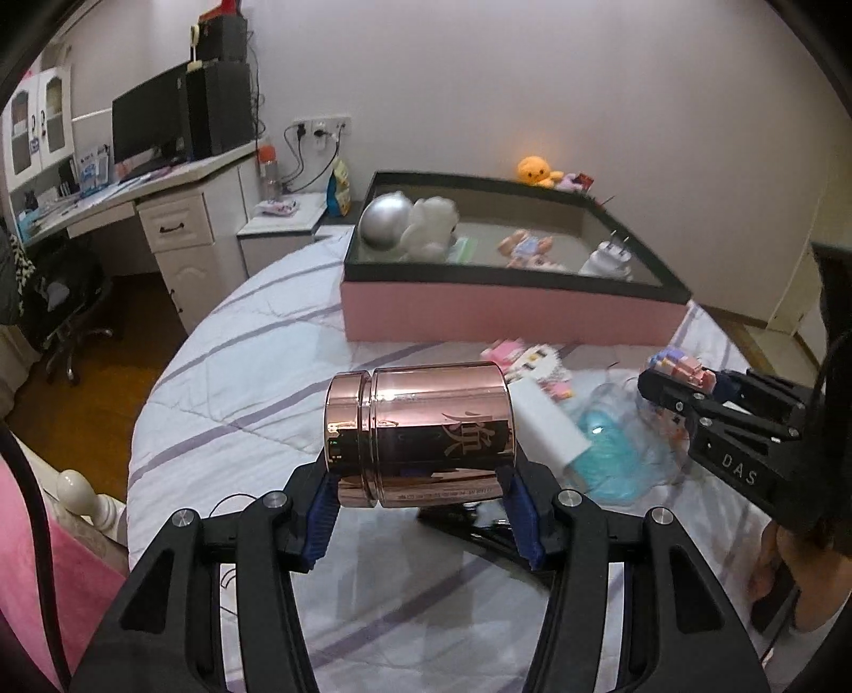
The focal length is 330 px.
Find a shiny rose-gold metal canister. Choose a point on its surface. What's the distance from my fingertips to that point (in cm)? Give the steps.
Where the fingertips would meet: pixel (417, 436), depth: about 13.1 cm
Shiny rose-gold metal canister: pixel (421, 432), depth: about 8.7 cm
Ahead = object depth - fingertip depth = 8.7 - 13.1 = -4.4 cm
Right of the fingertips: about 0.1 cm
Down from the fingertips: about -1.3 cm
Straight-line distance = sqrt(ahead^2 + right^2 + down^2) = sqrt((-4.4)^2 + 0.1^2 + (-1.3)^2) = 4.6 cm
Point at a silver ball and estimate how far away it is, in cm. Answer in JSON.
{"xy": [384, 222], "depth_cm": 19.5}
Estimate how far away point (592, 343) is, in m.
0.22
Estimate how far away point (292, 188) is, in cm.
119.4
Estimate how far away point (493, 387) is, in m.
0.09
